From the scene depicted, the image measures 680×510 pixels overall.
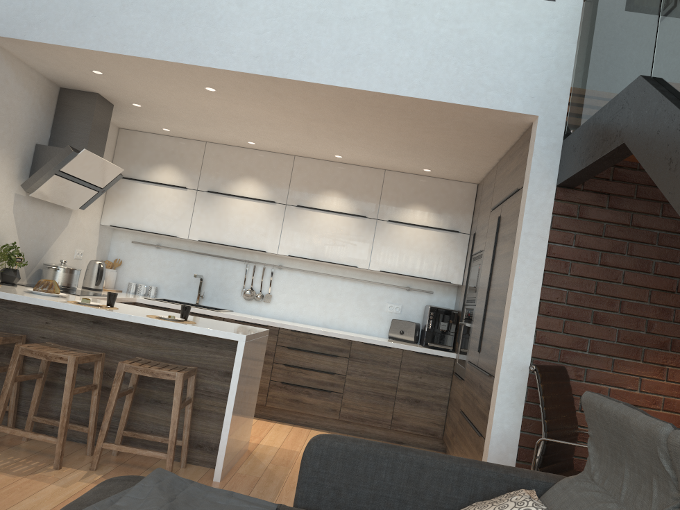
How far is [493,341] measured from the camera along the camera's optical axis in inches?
150

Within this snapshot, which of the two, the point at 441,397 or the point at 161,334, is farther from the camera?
the point at 441,397

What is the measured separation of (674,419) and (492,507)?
2.01m

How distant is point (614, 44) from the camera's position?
10.1ft

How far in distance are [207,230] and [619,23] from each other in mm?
3900

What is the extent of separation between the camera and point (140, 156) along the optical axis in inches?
231

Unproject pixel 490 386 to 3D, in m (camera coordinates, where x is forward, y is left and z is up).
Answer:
(3.69, -0.90, -0.78)

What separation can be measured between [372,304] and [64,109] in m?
3.17

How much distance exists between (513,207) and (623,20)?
1.26 meters

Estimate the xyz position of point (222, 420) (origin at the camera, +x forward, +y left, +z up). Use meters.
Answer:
(3.78, 0.72, -1.02)

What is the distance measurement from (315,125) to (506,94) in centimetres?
155

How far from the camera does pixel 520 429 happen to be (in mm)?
3466

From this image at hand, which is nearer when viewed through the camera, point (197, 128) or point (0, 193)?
point (0, 193)

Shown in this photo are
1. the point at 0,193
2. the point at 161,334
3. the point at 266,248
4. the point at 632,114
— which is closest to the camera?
the point at 632,114

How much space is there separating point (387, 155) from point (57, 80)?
2621 mm

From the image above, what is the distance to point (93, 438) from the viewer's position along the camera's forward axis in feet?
11.8

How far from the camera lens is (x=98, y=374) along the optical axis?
362cm

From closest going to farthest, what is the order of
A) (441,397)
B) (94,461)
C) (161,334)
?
(94,461), (161,334), (441,397)

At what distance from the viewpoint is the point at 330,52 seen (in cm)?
369

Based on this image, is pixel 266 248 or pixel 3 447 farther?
pixel 266 248

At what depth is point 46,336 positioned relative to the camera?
3.88 metres

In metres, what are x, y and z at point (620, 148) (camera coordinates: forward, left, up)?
(2.68, -1.22, 0.47)

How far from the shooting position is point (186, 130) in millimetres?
5506
